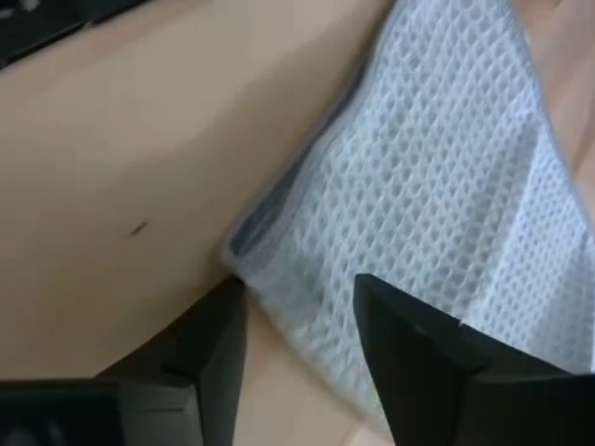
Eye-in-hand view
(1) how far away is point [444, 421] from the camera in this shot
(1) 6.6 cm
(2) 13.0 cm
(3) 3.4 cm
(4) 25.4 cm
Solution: (1) 6.6 cm
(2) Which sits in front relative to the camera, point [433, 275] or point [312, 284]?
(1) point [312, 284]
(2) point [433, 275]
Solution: (1) point [312, 284]
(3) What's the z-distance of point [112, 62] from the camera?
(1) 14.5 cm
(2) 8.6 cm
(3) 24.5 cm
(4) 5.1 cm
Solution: (2) 8.6 cm
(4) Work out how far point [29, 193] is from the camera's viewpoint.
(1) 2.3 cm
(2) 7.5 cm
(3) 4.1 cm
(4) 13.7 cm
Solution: (2) 7.5 cm
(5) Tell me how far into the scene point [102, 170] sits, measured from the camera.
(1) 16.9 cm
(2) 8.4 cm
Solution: (2) 8.4 cm
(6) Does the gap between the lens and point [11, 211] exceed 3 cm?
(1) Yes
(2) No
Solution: (1) Yes
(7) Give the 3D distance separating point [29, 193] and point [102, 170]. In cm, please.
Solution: 1.5 cm
